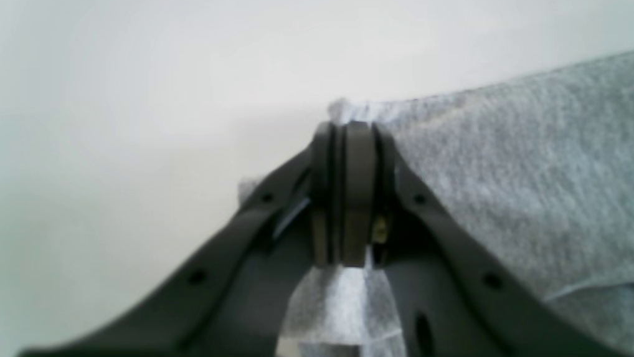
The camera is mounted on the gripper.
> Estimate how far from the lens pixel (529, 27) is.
about 12.4 cm
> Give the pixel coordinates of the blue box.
There isn't a blue box in this view.
